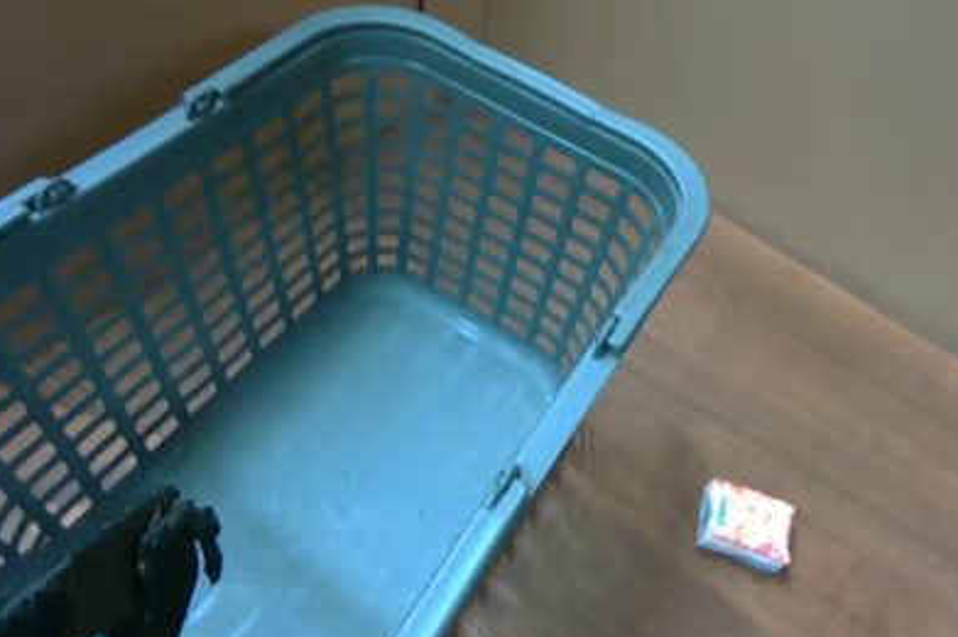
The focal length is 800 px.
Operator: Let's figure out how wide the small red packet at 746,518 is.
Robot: approx. 7.1 centimeters
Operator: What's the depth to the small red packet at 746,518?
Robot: approx. 63.3 centimeters
